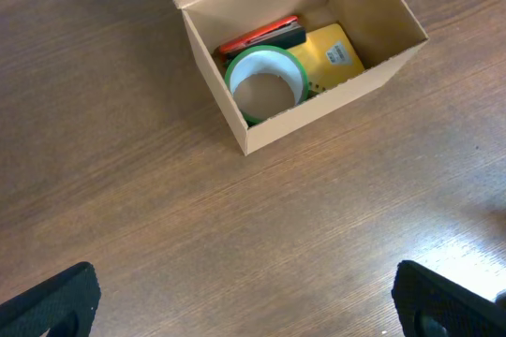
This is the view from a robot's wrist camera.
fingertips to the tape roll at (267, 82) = right: 2.2 centimeters, up: 0.3 centimeters and forward: 31.3 centimeters
